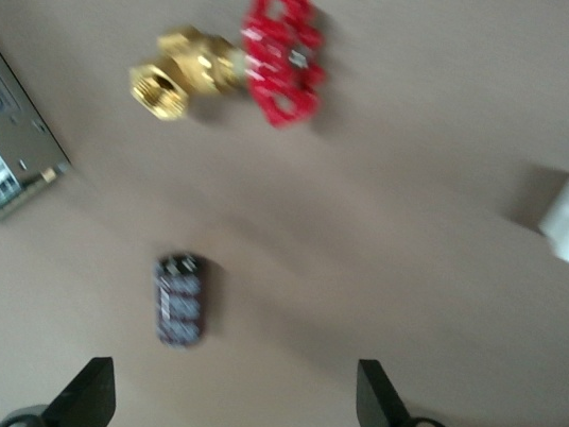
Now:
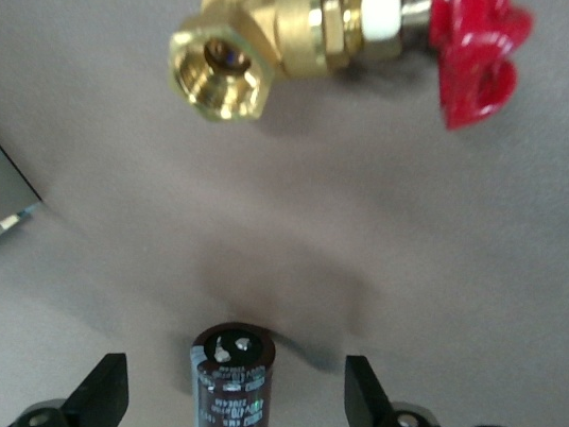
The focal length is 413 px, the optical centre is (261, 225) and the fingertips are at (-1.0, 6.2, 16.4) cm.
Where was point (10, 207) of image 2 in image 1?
[49, 165]
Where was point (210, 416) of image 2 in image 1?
[161, 307]
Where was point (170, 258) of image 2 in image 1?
[147, 205]
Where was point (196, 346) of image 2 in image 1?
[157, 263]
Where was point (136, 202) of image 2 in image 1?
[126, 166]
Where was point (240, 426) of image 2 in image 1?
[182, 319]
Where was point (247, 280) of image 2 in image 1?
[194, 223]
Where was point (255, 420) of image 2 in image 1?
[193, 316]
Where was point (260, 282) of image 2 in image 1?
[202, 225]
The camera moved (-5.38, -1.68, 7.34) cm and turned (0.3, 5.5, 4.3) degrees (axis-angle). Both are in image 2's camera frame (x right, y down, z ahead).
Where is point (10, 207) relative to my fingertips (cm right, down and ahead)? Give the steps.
In image 1: (49, 165)
Lens distortion: small
With the camera's turn undone = (49, 165) rotated by (-0.3, -5.5, -4.3) degrees = (-8, 182)
Disparity in y = 182 − 207 = -25 px
Pixels from centre = 182 − 225 = -43 px
Depth = (focal length × move down − pixels from centre × move ahead) / disparity = (413 × (-1.68) − (-43) × 7.34) / (-25) = (-693.84 − (-315.62)) / (-25) = -378.22 / (-25) = 15.1 cm
Right of the camera = (x − centre x) × depth / focal length = (10 − 261) × 15.1 / 413 = -9.2 cm
Down from the camera = (y − centre y) × depth / focal length = (207 − 225) × 15.1 / 413 = -0.7 cm
From the fingertips = (right, down, depth) − fingertips = (-9.2, -0.7, 15.1) − (-1.0, 6.2, 16.4) = (-8.2, -6.9, -1.3) cm
Would the fingertips close on that exact spot? no
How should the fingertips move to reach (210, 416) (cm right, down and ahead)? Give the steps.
In image 1: (161, 307)
Lens distortion: small
With the camera's turn undone = (161, 307) rotated by (-0.3, -5.5, -4.3) degrees = (125, 321)
Disparity in y = 321 − 416 = -95 px
Pixels from centre = 321 − 225 = 96 px
Depth = (focal length × move down − pixels from centre × move ahead) / disparity = (413 × (-1.68) − 96 × 7.34) / (-95) = (-693.84 − 704.64) / (-95) = -1398.48 / (-95) = 14.7 cm
Right of the camera = (x − centre x) × depth / focal length = (210 − 261) × 14.7 / 413 = -1.8 cm
Down from the camera = (y − centre y) × depth / focal length = (416 − 225) × 14.7 / 413 = 6.8 cm
From the fingertips = (right, down, depth) − fingertips = (-1.8, 6.8, 14.7) − (-1.0, 6.2, 16.4) = (-0.8, 0.6, -1.7) cm
Would the fingertips close on that exact spot? yes
